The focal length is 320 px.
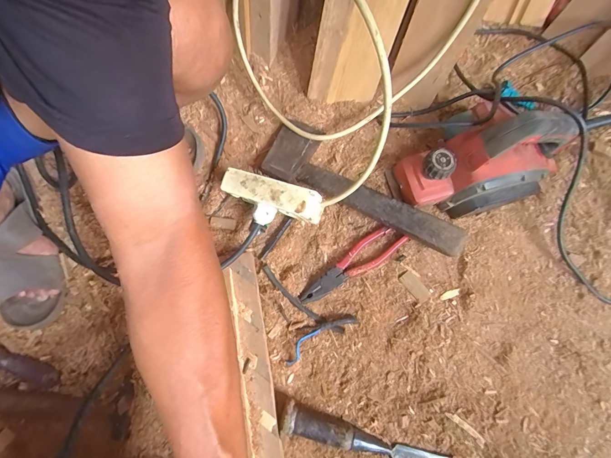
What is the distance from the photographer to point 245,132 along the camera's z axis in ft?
1.896

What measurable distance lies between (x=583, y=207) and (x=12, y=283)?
0.930 metres

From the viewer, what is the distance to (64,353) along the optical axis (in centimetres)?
49.7

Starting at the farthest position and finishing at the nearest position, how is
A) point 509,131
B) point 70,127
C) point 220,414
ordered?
point 509,131
point 220,414
point 70,127

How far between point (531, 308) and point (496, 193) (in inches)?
7.44

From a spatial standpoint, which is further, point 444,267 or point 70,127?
point 444,267

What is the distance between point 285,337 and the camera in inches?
19.62

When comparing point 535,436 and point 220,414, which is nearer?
point 220,414

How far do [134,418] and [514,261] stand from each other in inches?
24.77

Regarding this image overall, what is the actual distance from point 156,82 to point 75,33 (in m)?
0.046

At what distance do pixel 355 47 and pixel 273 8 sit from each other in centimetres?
14.2

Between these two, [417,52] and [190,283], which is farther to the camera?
[417,52]

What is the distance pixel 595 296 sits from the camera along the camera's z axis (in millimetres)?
503

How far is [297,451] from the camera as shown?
467 millimetres

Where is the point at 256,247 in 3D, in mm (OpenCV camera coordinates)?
(-79, 30, 522)

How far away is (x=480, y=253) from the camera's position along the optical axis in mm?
521

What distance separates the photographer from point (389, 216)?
0.495 metres

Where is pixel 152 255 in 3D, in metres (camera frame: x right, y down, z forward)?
(-0.115, 0.020, 0.244)

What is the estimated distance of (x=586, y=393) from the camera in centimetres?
46.9

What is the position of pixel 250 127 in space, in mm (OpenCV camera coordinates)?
(-97, -180, 575)

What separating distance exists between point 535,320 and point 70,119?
61.1 cm

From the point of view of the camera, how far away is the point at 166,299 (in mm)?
242

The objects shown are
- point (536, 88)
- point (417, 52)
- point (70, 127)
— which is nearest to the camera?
point (70, 127)
